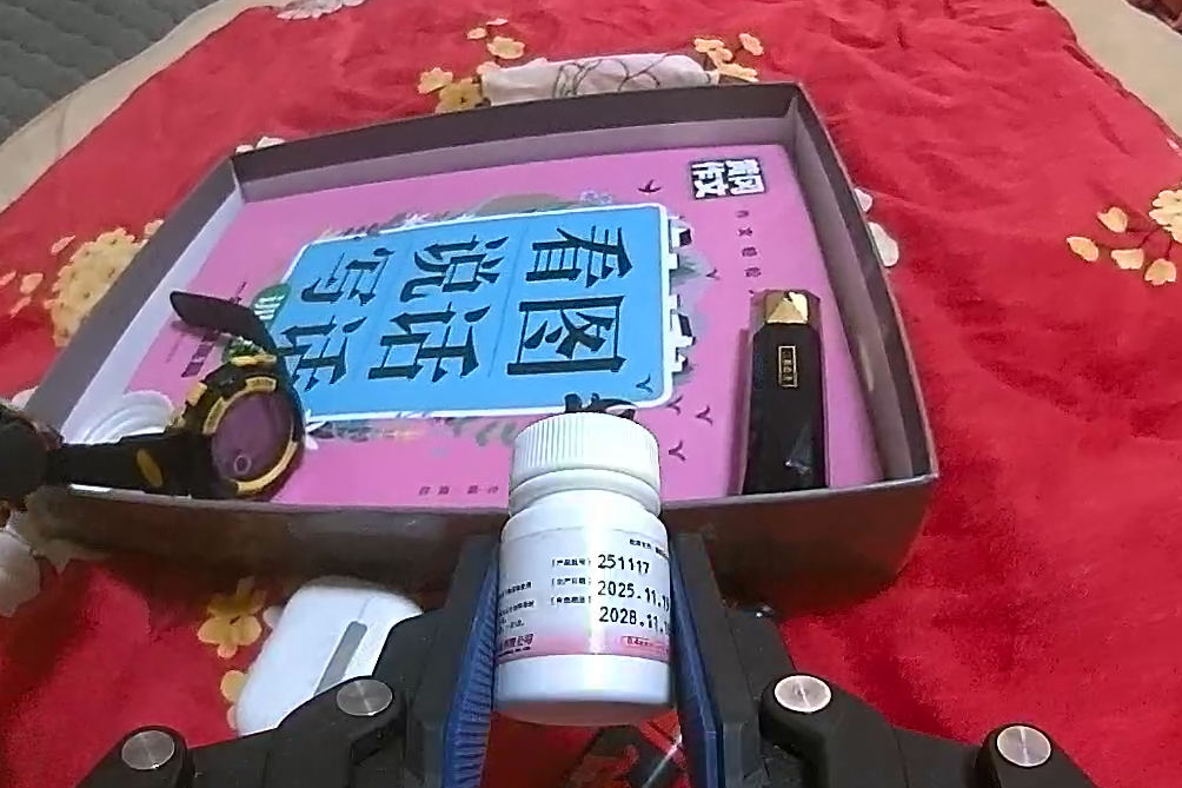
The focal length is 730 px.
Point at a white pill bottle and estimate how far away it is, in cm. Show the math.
Position in the image: (586, 542)
Endpoints: (500, 568), (669, 568)
Apparent size = 669 - 500 = 169 px
Actual size: about 2.5 cm
Depth = focal length * actual size / apparent size = 730 * 2.5 / 169 = 10.8 cm
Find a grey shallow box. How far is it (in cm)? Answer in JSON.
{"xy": [848, 537], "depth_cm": 15.9}
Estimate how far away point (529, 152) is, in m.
0.339
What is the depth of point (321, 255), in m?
0.312
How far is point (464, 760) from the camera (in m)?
0.077
